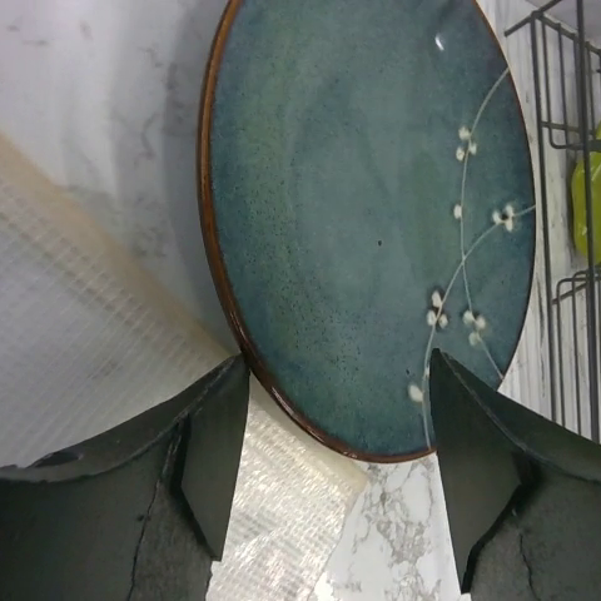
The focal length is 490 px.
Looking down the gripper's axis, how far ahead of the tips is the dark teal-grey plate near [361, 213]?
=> 7.8 centimetres.
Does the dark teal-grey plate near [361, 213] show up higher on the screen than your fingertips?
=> Yes.
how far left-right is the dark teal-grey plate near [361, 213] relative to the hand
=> Right by 0.9 centimetres.
